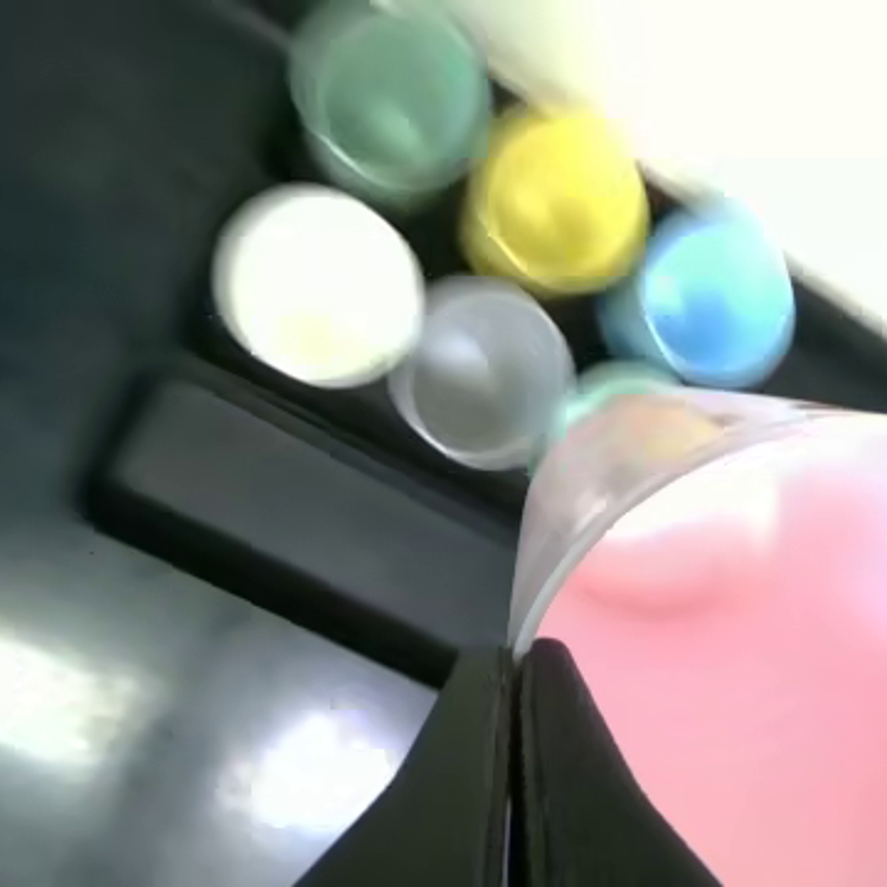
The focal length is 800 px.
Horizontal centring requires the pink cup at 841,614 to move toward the left.
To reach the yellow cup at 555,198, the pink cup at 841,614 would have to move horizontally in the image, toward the left.
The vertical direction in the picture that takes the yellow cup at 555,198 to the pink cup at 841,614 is down.
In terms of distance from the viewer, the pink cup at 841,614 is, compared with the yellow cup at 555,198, closer.
